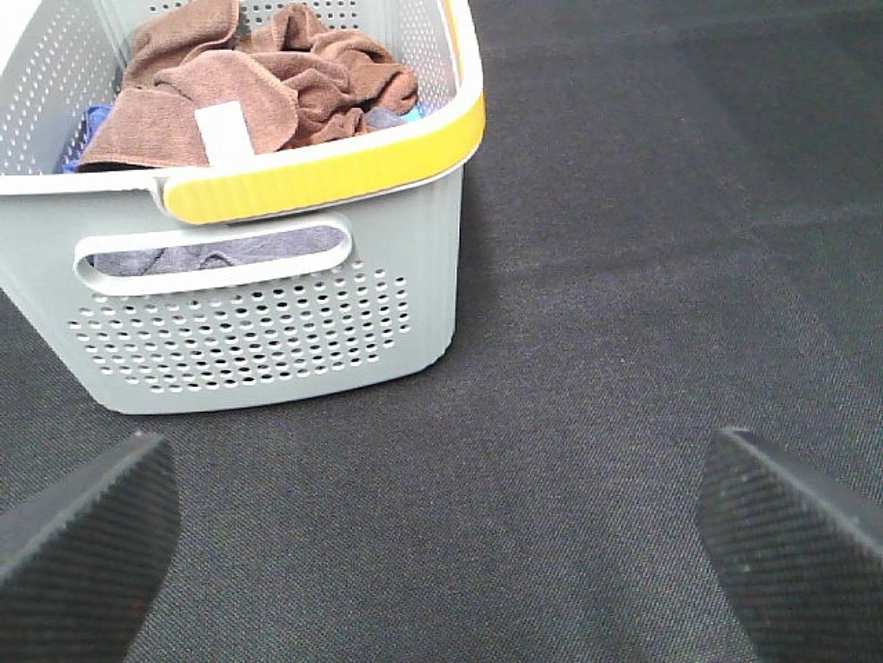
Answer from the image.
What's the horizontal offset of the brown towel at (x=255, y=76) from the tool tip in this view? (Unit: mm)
For the brown towel at (x=255, y=76): 110 mm left.
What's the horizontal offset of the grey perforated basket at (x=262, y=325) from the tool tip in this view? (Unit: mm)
For the grey perforated basket at (x=262, y=325): 89 mm left.
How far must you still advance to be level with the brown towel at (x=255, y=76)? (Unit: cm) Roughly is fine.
35 cm in the pointing direction.
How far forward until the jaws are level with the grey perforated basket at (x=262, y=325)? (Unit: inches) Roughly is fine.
Close to 9 in.
